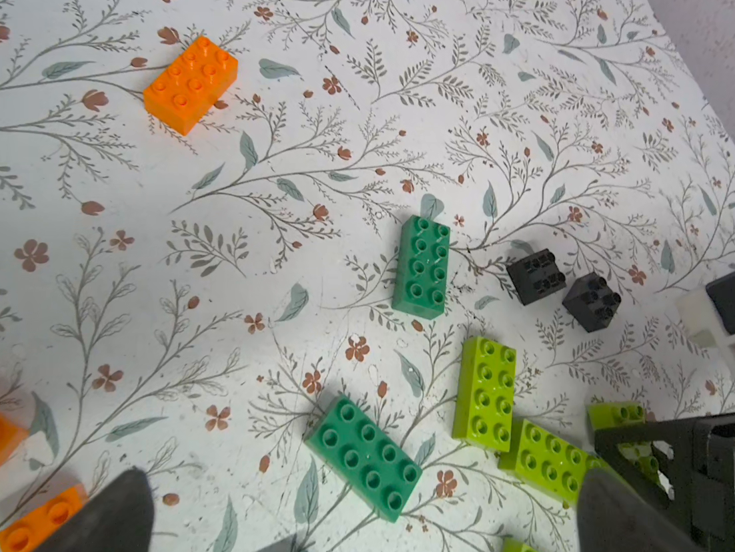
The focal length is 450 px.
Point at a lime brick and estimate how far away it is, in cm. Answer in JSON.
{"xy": [489, 363], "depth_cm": 30.4}
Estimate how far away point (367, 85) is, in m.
0.38
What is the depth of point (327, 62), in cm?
37.7
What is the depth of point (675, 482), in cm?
26.3
